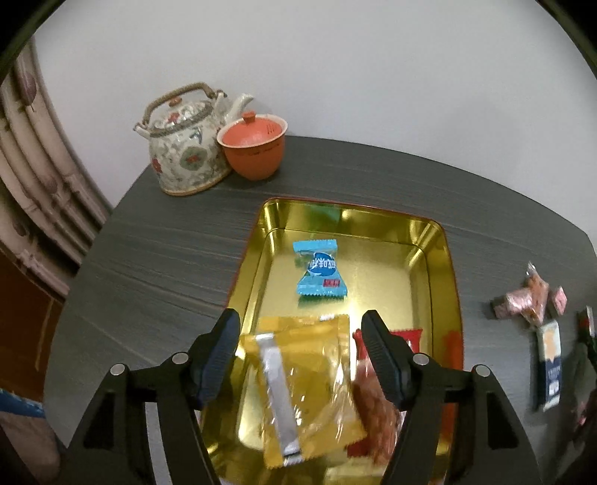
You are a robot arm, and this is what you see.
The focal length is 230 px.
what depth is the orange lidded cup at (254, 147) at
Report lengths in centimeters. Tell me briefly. It's 23.7 centimeters away.
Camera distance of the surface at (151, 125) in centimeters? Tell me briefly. Roughly 23.1 centimeters.
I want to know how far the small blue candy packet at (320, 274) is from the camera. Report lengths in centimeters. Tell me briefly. I'd estimate 19.7 centimeters.
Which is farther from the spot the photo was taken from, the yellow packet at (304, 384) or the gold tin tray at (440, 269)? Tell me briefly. Looks like the gold tin tray.
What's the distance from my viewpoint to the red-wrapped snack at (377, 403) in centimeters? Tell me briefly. I'd say 12.8 centimeters.
